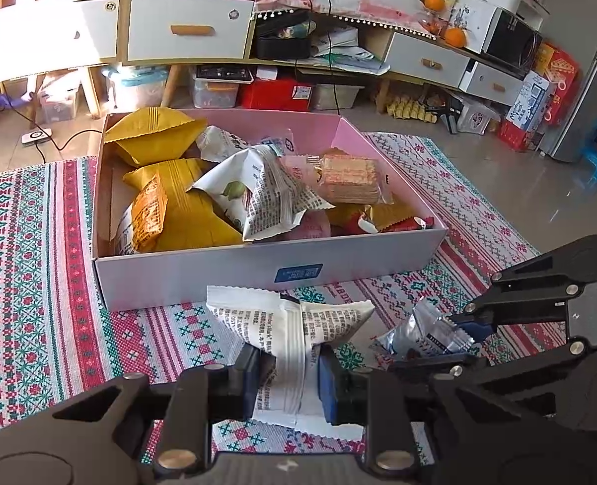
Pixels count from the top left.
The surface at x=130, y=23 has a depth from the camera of 83.1 cm.
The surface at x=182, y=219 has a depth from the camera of 22.1 cm.
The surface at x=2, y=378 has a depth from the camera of 15.4 cm.
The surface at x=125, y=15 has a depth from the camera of 80.6 cm.
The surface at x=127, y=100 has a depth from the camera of 105.2 cm.
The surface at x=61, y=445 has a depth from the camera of 5.3 cm.
